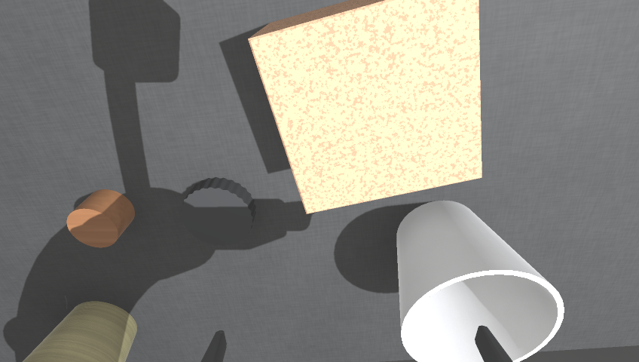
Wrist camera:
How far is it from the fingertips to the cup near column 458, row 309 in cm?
14.6 centimetres, roughly.
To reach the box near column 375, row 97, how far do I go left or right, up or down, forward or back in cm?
Move 1.2 centimetres to the right, 6.8 centimetres up and 5.7 centimetres forward.
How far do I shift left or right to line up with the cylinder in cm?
For the cylinder: 14.9 centimetres to the left.
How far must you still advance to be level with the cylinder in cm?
About 10.3 centimetres, forward only.
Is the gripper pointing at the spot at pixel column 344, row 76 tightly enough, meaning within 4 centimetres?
no
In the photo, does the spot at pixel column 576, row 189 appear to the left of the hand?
no
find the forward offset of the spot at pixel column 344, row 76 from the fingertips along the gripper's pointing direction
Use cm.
About 5.7 centimetres, forward only.
